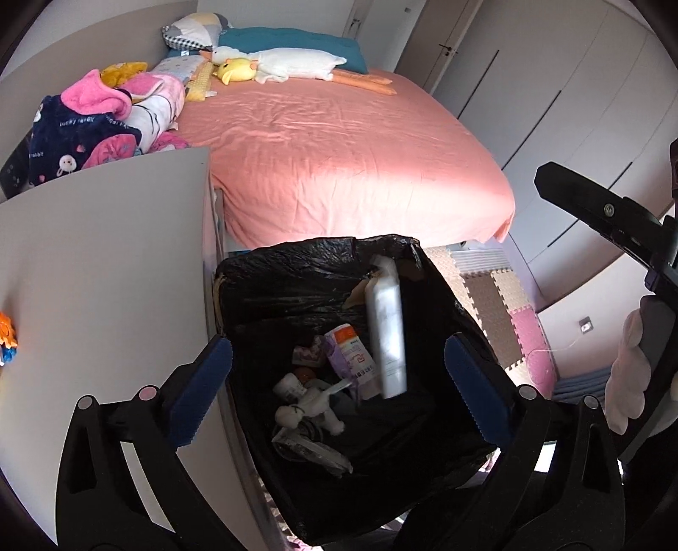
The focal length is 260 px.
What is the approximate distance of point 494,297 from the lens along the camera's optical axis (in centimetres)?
135.2

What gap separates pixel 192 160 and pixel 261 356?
321mm

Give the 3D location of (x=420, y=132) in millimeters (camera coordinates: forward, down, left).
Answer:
(1125, -677, -398)

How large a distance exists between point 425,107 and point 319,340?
5.165 feet

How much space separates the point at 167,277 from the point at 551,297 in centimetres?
219.2

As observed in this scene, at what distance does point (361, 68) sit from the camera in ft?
4.644

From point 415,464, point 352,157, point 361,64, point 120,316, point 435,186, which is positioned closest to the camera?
point 120,316

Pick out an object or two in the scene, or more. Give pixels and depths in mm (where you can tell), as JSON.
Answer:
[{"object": "pink bed", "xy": [339, 153], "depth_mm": 845}, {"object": "tall white box", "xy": [388, 335]}, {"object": "orange-and-purple carton", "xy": [352, 352], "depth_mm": 467}, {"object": "black bag", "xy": [297, 271], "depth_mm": 365}, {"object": "plastic wrapper", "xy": [314, 454], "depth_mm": 320}, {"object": "white nightstand", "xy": [106, 263]}]

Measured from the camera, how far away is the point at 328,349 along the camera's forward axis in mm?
454

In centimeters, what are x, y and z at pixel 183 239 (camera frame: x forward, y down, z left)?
(21.4, -2.9, 14.8)

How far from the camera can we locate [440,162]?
1.016 m

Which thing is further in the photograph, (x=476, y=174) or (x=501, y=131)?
(x=501, y=131)

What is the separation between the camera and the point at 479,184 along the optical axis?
105.2 cm

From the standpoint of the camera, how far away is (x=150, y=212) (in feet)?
0.707

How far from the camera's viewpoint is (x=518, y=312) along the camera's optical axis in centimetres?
135.8

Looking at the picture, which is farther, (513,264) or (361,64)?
(513,264)

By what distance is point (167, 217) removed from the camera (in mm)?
219

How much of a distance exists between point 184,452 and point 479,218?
1.394 meters
